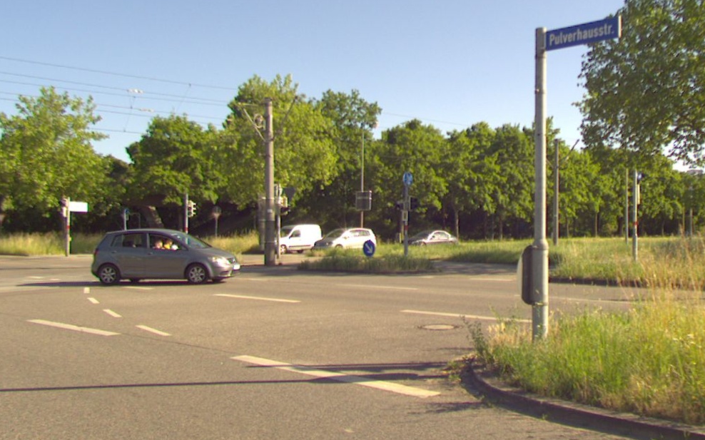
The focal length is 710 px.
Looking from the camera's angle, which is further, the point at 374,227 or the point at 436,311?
the point at 374,227

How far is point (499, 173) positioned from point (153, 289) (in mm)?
56029

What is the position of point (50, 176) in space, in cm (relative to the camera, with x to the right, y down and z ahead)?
(-1906, -268, 4733)

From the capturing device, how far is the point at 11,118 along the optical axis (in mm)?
47477

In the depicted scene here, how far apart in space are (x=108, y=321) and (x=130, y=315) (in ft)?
2.70

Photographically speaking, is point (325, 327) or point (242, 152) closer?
point (325, 327)

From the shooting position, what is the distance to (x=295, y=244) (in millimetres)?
44081

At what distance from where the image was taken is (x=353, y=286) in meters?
19.5

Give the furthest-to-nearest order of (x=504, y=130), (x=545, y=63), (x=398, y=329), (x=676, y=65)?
(x=504, y=130) → (x=676, y=65) → (x=398, y=329) → (x=545, y=63)

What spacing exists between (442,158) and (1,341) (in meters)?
62.1

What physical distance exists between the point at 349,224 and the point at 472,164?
14624mm

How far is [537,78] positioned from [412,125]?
223 feet

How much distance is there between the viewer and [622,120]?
102ft

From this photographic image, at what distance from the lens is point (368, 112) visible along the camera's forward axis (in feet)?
239

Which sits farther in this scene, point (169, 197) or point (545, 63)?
point (169, 197)

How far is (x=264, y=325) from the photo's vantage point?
458 inches

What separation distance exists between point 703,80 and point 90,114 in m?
39.8

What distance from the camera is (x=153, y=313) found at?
45.6 ft

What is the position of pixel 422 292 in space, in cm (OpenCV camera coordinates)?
(172, 171, 1733)

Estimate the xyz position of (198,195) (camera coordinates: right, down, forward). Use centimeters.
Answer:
(-1352, -212, 6517)

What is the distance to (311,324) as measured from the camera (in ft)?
37.5

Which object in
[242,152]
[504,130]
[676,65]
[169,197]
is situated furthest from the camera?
[504,130]

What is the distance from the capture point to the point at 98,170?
4924cm
